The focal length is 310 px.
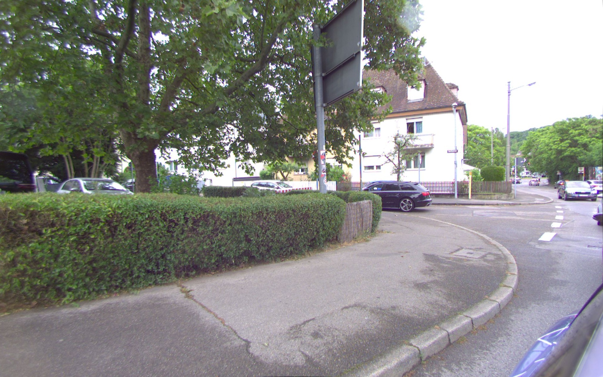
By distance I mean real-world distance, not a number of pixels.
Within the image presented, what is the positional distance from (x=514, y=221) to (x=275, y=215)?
34.5ft

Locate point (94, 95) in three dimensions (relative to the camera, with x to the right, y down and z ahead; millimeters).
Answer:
(-4281, -1812, 6582)

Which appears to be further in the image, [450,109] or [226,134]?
[450,109]

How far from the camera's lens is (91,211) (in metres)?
3.30

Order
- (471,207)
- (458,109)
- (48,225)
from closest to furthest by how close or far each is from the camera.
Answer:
(48,225) < (471,207) < (458,109)

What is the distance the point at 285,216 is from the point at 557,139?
69452 mm

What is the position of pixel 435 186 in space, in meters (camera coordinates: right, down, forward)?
(9.72, 0.13, 21.92)

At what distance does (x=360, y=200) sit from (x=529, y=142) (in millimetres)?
92959

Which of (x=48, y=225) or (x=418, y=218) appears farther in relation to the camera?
(x=418, y=218)

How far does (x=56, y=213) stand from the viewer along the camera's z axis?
126 inches

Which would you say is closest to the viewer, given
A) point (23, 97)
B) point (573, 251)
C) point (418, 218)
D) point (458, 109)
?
point (23, 97)

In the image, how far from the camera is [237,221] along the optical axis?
180 inches

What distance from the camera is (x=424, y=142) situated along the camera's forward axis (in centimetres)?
2478

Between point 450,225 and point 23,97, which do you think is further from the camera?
point 450,225

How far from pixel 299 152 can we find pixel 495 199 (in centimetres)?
1511

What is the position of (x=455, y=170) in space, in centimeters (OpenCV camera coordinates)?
(1247, -110, 2463)

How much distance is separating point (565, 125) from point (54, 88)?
71771mm

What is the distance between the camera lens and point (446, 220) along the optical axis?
10.9m

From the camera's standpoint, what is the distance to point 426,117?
25.6m

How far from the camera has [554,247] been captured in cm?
720

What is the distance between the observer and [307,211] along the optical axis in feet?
17.8

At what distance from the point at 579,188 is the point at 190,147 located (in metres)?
26.8

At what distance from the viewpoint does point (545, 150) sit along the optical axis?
220 ft
